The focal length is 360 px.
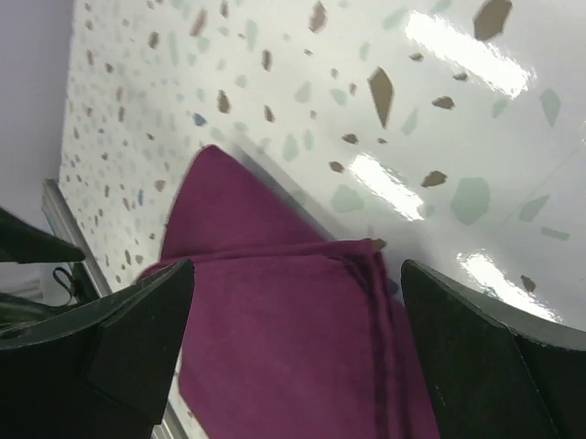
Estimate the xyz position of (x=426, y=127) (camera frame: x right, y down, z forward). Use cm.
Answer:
(6.6, -5.1, 18.8)

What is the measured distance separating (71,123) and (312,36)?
0.483m

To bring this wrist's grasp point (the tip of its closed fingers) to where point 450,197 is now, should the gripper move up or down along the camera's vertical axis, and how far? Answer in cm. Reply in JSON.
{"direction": "up", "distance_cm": 3.2}

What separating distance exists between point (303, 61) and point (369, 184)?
0.308ft

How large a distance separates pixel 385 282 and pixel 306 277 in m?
0.047

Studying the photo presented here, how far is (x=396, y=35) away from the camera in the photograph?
192 millimetres

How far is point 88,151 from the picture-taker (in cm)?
51.8

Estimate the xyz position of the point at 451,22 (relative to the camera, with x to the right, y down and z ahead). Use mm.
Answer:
(73, -98, 172)

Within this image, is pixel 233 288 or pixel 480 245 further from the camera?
pixel 233 288

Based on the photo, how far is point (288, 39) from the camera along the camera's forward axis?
0.241m

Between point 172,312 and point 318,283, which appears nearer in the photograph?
point 172,312

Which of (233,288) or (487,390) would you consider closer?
(487,390)

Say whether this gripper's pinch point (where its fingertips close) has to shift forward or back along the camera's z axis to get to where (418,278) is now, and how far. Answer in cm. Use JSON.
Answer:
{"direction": "back", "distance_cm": 1.9}

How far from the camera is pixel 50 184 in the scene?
2.199 feet

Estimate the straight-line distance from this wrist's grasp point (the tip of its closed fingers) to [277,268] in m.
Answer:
0.072

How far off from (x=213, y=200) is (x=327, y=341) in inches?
4.87

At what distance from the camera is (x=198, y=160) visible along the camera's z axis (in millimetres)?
267

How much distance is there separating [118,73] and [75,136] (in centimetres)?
18.7

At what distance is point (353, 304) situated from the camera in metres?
0.193

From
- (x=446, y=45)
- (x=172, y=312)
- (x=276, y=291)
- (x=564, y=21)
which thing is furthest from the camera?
(x=276, y=291)

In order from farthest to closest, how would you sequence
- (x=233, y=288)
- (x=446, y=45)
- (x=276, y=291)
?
(x=233, y=288) > (x=276, y=291) > (x=446, y=45)

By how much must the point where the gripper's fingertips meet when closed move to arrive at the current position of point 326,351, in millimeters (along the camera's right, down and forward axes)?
(16, 53, 53)

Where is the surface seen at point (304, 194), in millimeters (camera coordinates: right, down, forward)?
(3, -22, 252)

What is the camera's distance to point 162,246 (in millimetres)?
288

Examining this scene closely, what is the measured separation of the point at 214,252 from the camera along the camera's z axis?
0.250 m

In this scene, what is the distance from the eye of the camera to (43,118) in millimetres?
594

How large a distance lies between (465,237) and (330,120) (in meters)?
0.108
